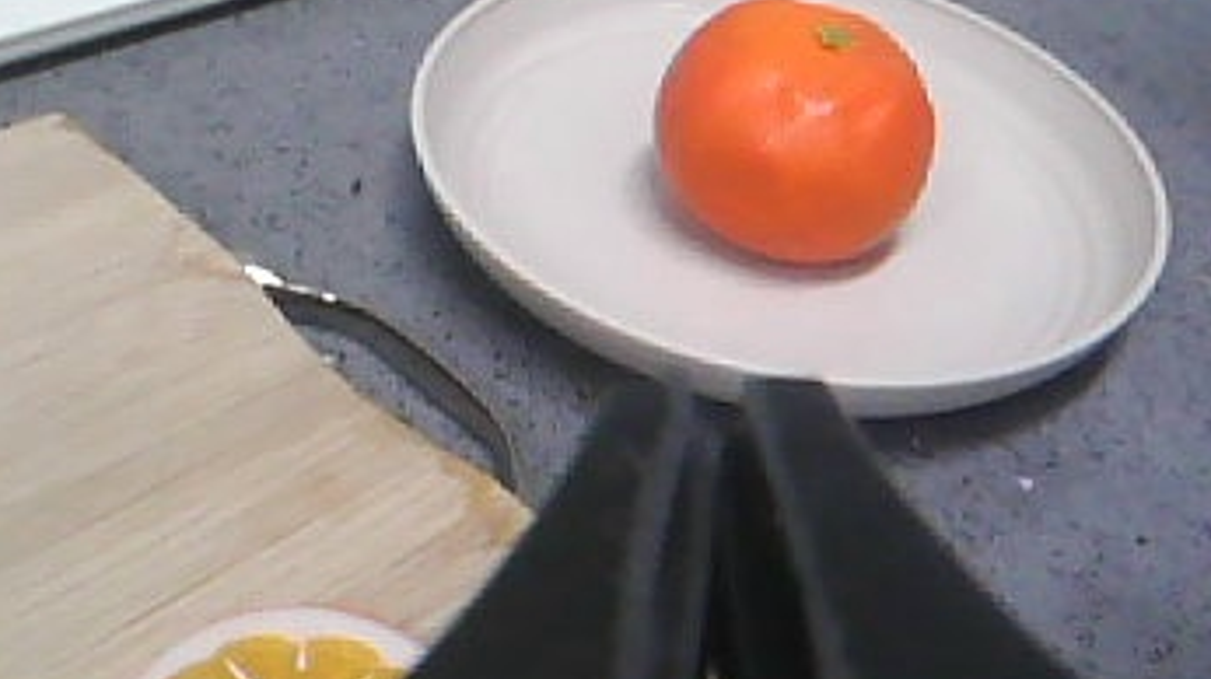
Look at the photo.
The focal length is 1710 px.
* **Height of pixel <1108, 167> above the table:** 2.1 centimetres
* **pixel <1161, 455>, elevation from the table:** 0.0 centimetres
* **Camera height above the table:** 26.4 centimetres
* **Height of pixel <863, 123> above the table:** 5.1 centimetres
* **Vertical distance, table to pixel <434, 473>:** 1.6 centimetres
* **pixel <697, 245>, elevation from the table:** 0.0 centimetres
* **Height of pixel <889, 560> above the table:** 19.6 centimetres
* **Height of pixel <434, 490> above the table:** 1.5 centimetres
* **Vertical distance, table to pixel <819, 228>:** 2.6 centimetres
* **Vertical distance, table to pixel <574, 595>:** 19.6 centimetres
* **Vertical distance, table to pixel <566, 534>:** 19.2 centimetres
